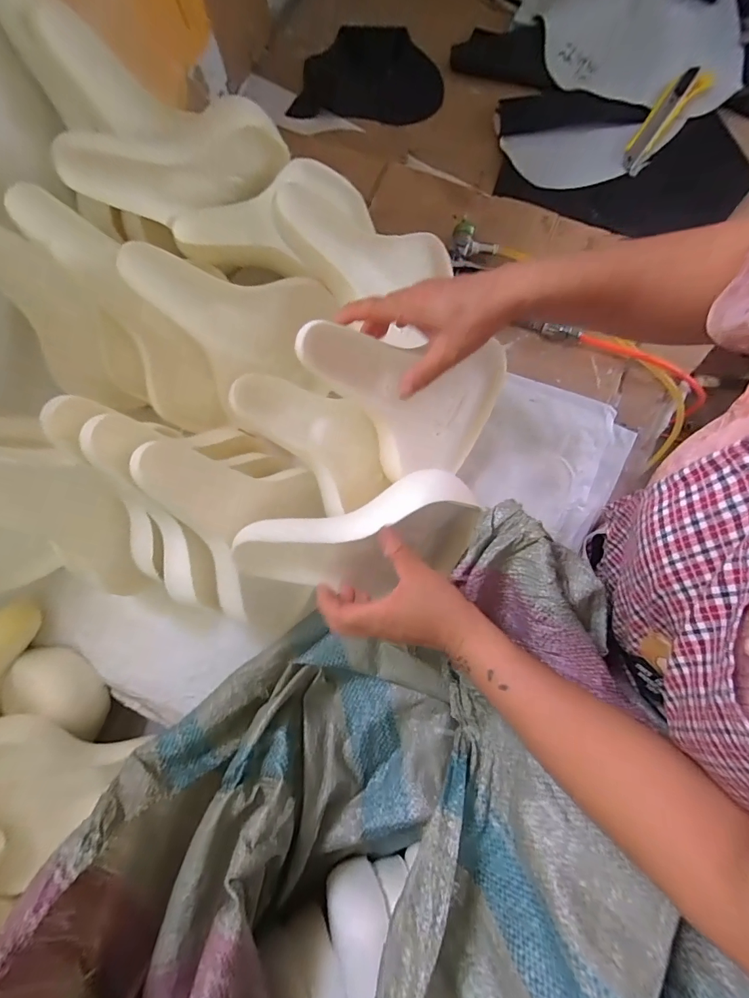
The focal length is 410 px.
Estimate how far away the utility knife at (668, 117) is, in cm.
61.4
